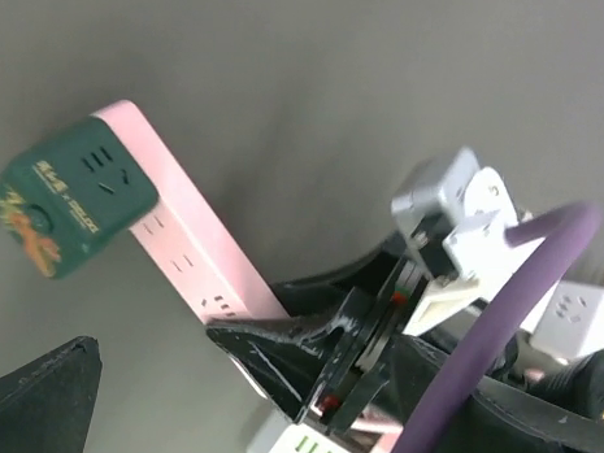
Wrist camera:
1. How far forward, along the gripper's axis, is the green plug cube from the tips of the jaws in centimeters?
10
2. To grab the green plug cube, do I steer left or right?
left
